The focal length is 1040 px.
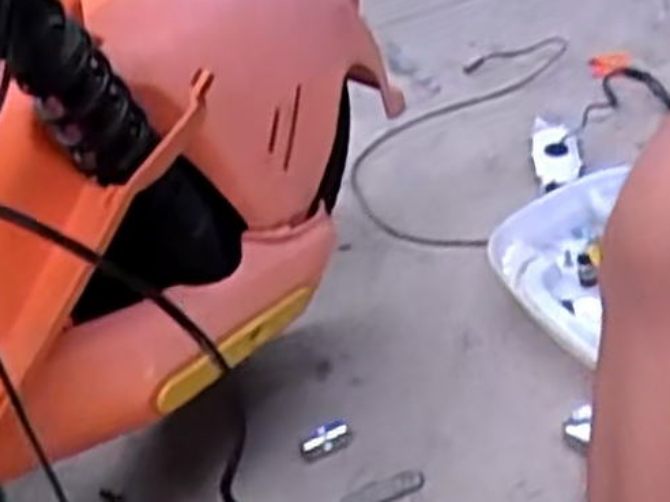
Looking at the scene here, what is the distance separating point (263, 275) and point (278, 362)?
24.5 cm

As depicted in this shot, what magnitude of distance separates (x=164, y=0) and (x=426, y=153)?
0.692 metres

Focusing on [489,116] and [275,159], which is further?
[489,116]

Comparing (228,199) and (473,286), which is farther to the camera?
(473,286)

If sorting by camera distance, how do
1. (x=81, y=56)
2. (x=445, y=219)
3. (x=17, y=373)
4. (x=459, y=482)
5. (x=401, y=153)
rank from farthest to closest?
(x=401, y=153), (x=445, y=219), (x=459, y=482), (x=17, y=373), (x=81, y=56)

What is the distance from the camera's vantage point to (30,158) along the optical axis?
570 millimetres

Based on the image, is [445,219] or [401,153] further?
[401,153]

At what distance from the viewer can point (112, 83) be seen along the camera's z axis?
1.852 ft

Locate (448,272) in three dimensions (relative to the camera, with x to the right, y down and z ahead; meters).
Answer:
(0.120, 0.023, 1.095)

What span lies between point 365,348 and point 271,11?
370mm

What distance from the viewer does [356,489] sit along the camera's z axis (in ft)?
2.810

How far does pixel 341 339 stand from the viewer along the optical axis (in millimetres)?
1004

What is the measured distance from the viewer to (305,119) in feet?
2.476

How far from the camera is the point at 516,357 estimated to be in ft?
3.059

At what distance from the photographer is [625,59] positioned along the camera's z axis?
4.727 ft

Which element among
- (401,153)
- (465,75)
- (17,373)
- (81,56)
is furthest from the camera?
(465,75)

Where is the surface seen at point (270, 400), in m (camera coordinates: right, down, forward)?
(-0.055, 0.133, 0.963)

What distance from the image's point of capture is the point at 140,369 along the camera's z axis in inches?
26.56

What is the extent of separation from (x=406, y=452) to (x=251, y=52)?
35.8cm

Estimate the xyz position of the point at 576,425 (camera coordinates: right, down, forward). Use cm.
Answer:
(19.6, 14.2, 83.9)

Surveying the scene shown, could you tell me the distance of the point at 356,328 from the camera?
3.353 feet

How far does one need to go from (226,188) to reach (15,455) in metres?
0.202

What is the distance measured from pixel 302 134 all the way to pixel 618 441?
0.386 metres
